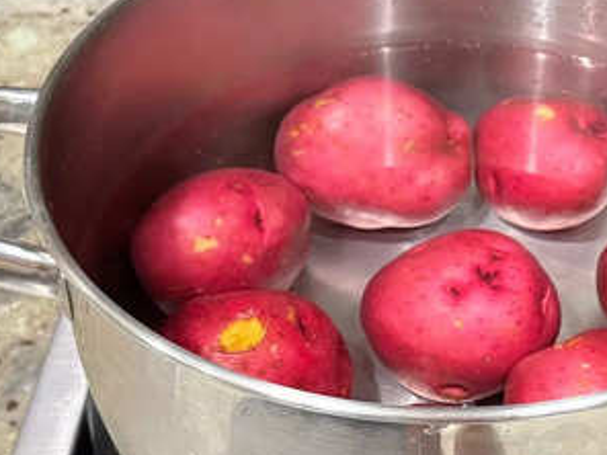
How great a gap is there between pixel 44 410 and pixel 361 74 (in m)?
0.24

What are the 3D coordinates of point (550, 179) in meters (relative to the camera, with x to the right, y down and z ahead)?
(0.13, -0.03, 0.61)

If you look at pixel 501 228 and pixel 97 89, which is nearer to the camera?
pixel 97 89

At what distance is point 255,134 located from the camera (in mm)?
646

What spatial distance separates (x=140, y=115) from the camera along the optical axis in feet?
1.92

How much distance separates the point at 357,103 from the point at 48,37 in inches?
14.1

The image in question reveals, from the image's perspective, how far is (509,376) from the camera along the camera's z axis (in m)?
0.50

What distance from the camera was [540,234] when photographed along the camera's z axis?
2.11ft

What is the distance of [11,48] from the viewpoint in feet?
2.90

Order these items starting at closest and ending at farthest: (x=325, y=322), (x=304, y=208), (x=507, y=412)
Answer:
(x=507, y=412), (x=325, y=322), (x=304, y=208)

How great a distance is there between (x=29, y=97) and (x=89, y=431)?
16 centimetres

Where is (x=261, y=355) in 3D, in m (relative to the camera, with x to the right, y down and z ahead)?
(-0.02, 0.05, 0.47)

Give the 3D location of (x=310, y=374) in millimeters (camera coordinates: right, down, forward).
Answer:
(3, 59, 481)

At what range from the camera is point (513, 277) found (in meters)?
0.51

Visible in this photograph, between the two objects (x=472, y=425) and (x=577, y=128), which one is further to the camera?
(x=577, y=128)

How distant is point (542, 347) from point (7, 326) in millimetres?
310

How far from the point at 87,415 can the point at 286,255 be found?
0.39ft

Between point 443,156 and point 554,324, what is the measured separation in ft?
0.41

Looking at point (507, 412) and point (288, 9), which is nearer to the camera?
point (507, 412)

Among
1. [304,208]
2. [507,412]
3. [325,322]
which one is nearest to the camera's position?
[507,412]

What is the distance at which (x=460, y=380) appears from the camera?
51cm

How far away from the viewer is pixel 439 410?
329 millimetres

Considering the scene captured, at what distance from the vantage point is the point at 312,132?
0.61 metres
